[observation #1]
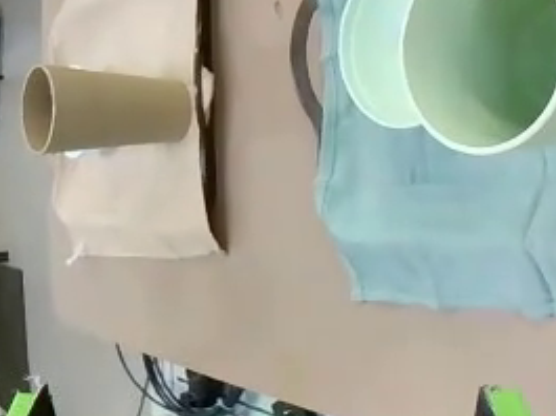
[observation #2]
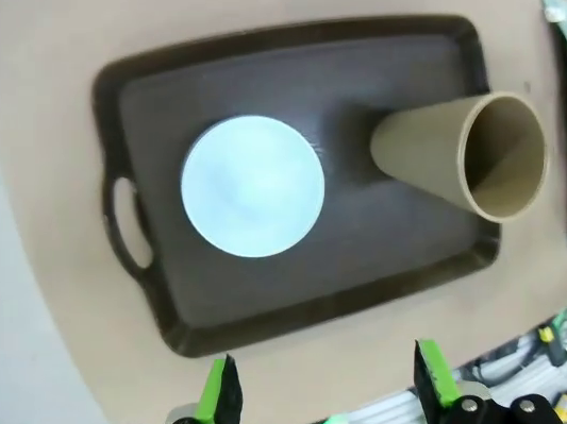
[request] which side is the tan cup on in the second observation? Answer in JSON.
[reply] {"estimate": "right"}
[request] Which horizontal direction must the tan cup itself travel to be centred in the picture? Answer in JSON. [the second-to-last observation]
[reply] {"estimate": "right"}
